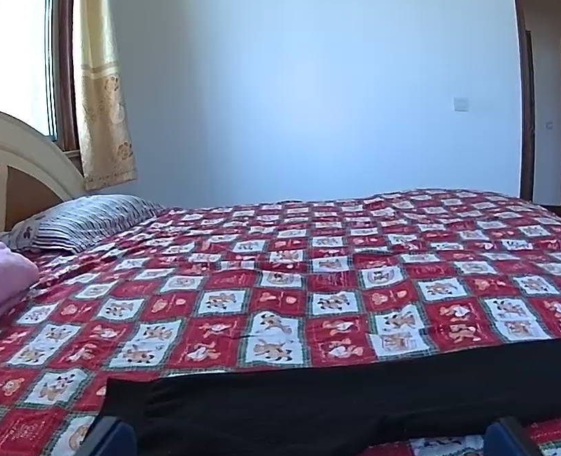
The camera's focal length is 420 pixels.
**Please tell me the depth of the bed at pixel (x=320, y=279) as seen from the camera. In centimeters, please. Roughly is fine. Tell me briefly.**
Roughly 78 cm.

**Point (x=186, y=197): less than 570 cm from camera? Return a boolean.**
True

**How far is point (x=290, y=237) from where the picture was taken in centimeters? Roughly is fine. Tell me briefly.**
Depth: 108 cm.

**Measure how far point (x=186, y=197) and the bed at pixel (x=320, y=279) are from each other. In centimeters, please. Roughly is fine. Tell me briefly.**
Estimated: 195 cm.

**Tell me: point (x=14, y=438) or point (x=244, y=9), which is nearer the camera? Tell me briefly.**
Point (x=14, y=438), it seems.

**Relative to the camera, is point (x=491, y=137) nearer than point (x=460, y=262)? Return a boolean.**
False

